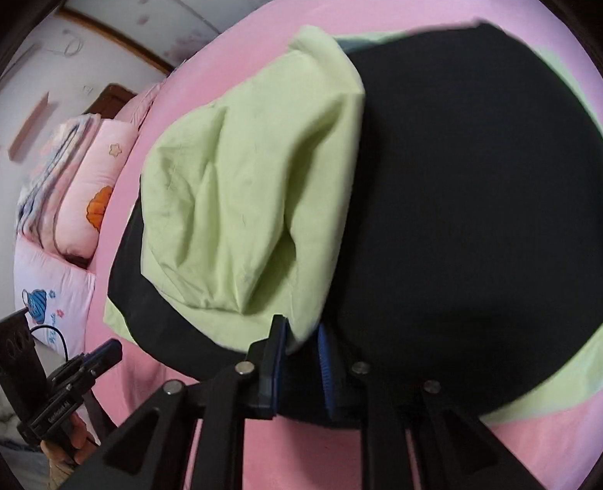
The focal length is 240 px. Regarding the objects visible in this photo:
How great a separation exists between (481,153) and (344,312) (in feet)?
0.364

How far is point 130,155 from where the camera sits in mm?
708

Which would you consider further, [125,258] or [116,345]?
[125,258]

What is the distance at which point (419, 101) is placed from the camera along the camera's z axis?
0.118m

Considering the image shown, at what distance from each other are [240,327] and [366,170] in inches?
4.44

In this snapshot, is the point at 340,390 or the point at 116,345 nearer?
the point at 340,390

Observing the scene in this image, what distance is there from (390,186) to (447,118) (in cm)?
6.1

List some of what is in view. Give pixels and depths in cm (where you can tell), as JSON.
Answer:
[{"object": "pink pillow", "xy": [103, 188], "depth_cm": 64.4}, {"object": "white cushion", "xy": [57, 300]}, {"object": "folded-over green sleeve", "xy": [231, 196]}]

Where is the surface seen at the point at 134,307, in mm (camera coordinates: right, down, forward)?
(-206, 73, 230)

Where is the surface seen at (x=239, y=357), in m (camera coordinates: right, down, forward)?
(-0.038, 0.068, 0.128)

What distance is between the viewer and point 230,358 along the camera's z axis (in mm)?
131

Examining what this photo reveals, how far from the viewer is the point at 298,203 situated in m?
0.114

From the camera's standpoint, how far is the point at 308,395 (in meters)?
0.103

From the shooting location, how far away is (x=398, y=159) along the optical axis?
116 millimetres

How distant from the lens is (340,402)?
0.059 m

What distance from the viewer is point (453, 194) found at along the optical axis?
9.5cm

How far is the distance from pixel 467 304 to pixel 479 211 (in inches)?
1.68

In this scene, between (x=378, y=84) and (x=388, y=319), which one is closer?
(x=388, y=319)
